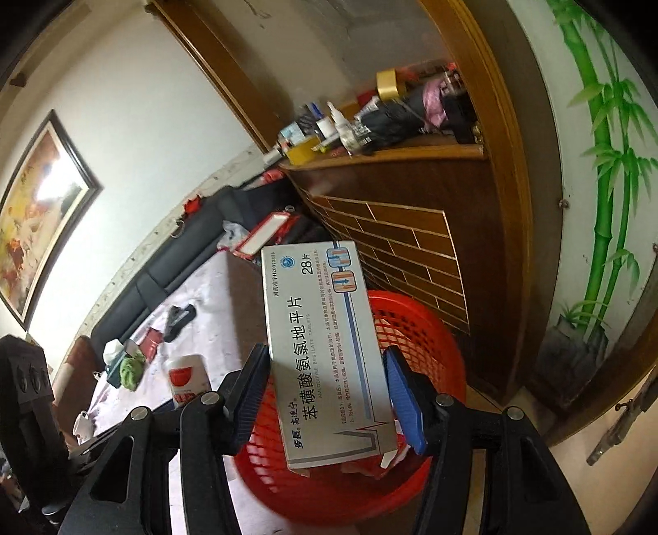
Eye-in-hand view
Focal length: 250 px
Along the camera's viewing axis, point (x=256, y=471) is 16.7 cm out.
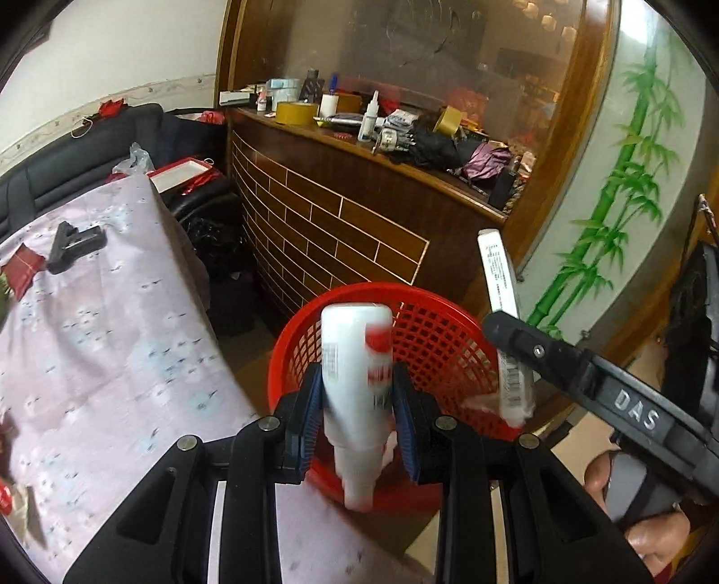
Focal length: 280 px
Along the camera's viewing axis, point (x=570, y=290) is 42.6 cm out.
